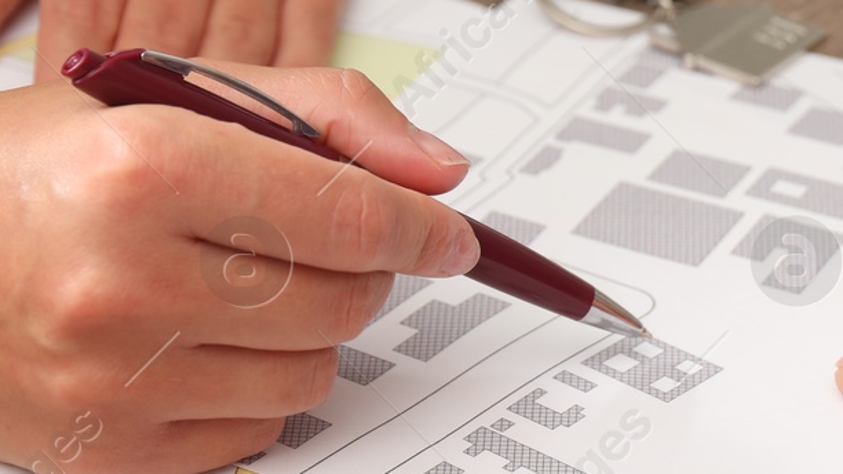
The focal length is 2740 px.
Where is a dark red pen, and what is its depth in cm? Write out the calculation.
Position in the image: (307, 137)
Edges: (81, 48), (642, 331)
Size in pixels = sqrt((642 - 81)^2 + (331 - 48)^2) = 628 px
Physical size: about 11.5 cm
Distance from the camera = focal length * physical size / size in pixels = 2740 * 11.5 / 628 = 50.2 cm
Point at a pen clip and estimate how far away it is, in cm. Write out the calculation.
Position in the image: (232, 83)
Edges: (143, 48), (323, 132)
Size in pixels = sqrt((323 - 143)^2 + (132 - 48)^2) = 199 px
Physical size: about 3.6 cm
Distance from the camera = focal length * physical size / size in pixels = 2740 * 3.6 / 199 = 49.6 cm
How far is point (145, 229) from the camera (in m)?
0.485
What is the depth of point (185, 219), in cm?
48.7
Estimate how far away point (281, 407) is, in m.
0.499
